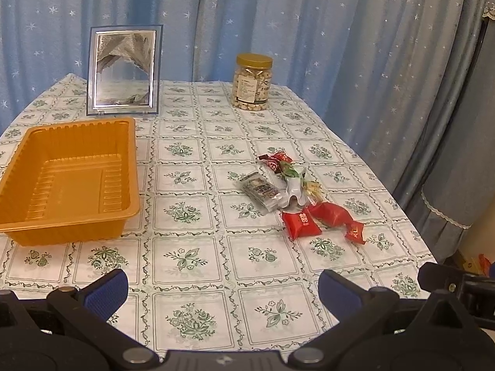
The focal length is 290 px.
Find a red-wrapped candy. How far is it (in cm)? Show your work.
Pixel: (299, 224)
Endpoints: (299, 212), (304, 236)
Size in pixels = sqrt((304 - 299)^2 + (236 - 212)^2) = 25 px
True size ≈ 3.4 cm
Depth = focal length * true size / size in pixels = 290 * 3.4 / 25 = 39.4 cm
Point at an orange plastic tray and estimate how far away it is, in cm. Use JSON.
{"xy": [69, 182], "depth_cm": 44.9}
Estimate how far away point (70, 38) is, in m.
0.75
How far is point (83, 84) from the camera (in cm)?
79.8
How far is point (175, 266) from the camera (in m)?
0.35
